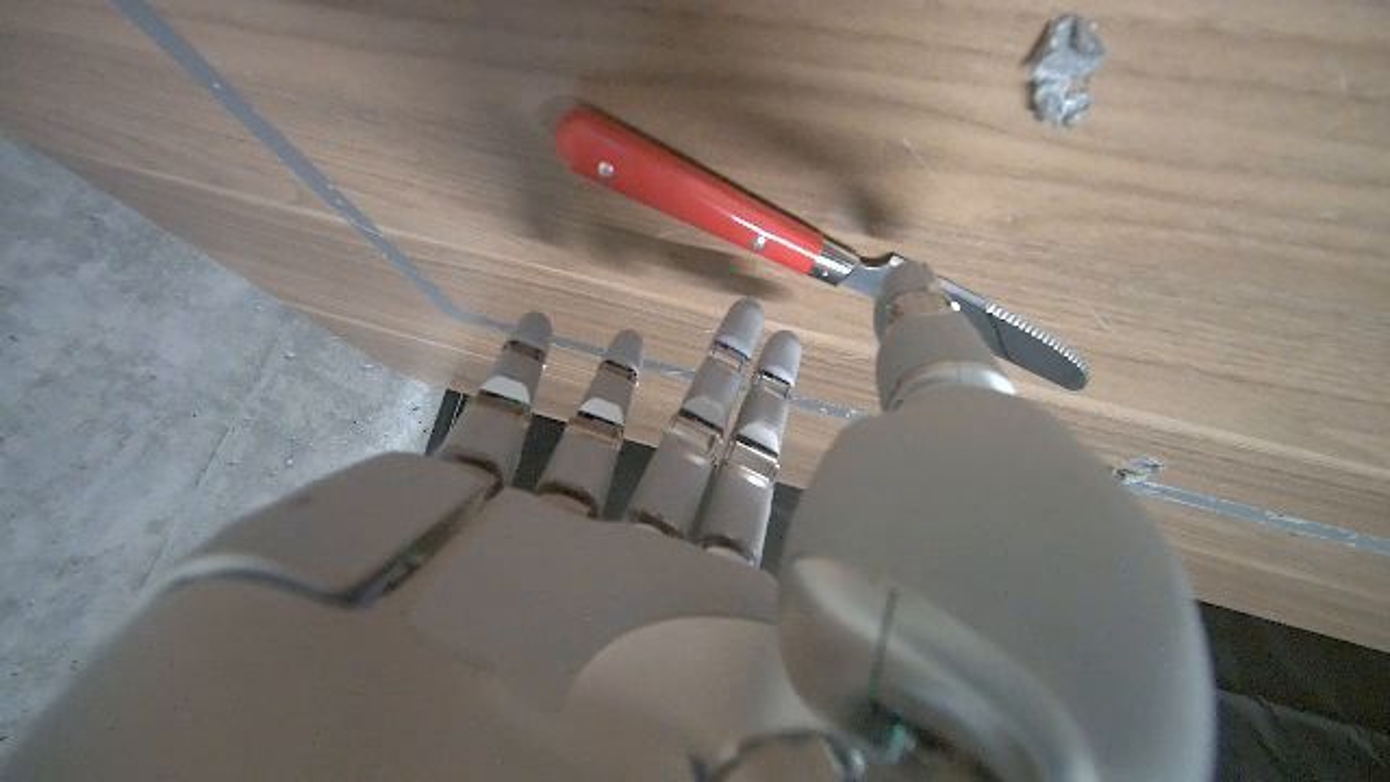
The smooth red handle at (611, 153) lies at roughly 14 cm from the camera.
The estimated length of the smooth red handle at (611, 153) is 9 cm.
